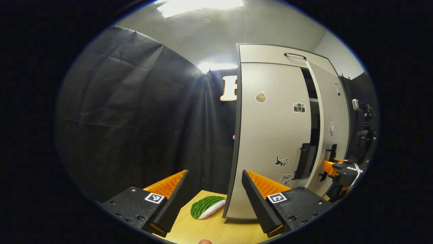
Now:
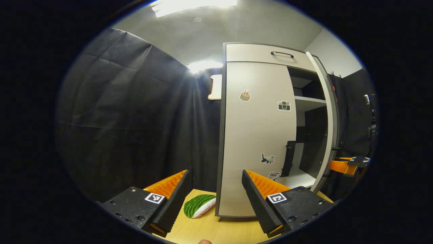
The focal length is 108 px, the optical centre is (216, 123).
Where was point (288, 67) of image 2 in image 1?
[302, 68]
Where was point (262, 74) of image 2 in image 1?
[277, 75]
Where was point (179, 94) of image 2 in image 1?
[191, 94]
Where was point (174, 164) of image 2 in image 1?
[184, 165]
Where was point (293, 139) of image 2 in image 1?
[308, 141]
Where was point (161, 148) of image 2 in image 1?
[172, 149]
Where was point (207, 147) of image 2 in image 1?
[218, 148]
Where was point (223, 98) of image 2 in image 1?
[238, 99]
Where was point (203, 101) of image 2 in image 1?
[215, 102]
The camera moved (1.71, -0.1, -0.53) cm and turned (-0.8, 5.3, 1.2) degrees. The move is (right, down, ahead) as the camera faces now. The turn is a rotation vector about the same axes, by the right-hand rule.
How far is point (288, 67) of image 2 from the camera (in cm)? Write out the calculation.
Match in image 1: (302, 68)
Lens distortion: too large to triangulate
Estimated depth ~ 31.5 cm
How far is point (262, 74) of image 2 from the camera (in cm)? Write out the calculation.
Match in image 1: (277, 75)
Lens distortion: too large to triangulate
Estimated depth ~ 32.0 cm
